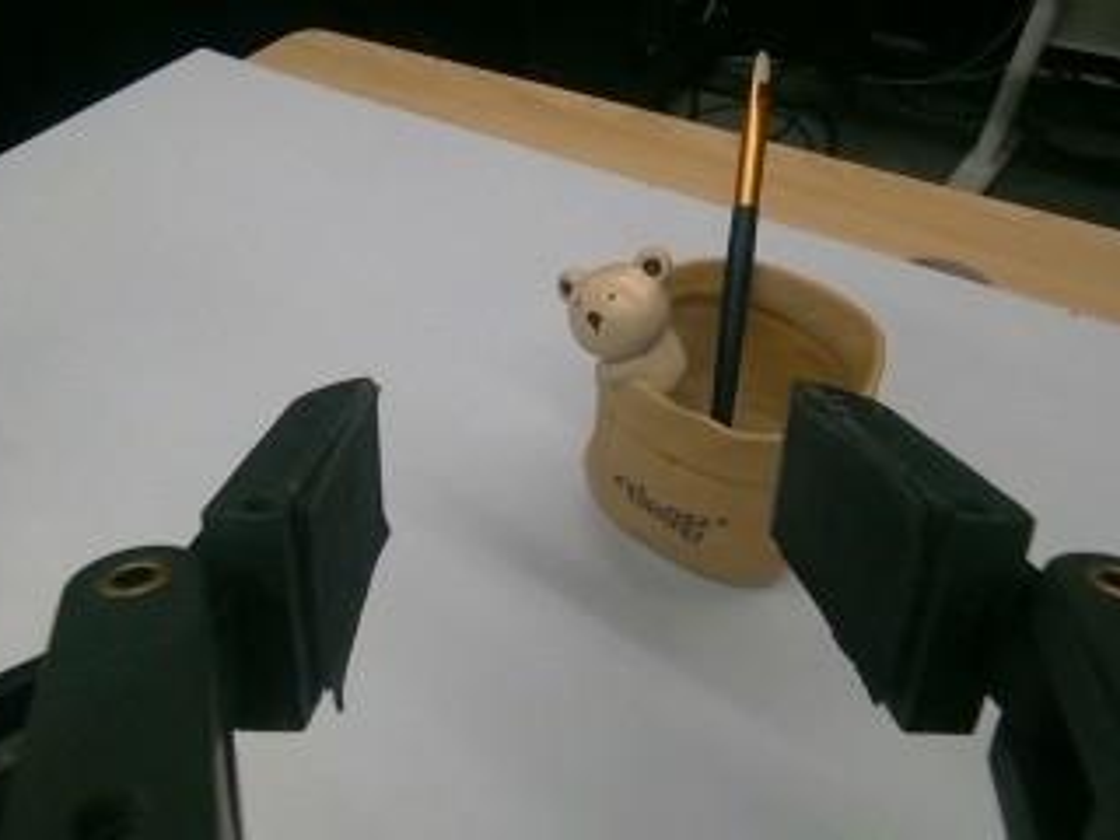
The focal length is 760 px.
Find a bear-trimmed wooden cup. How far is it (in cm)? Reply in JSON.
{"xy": [684, 474], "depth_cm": 21.3}
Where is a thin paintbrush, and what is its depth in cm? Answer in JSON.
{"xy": [754, 124], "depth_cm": 22.2}
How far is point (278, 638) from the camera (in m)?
0.074
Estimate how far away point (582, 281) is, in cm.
20.6
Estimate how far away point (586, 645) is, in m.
0.242
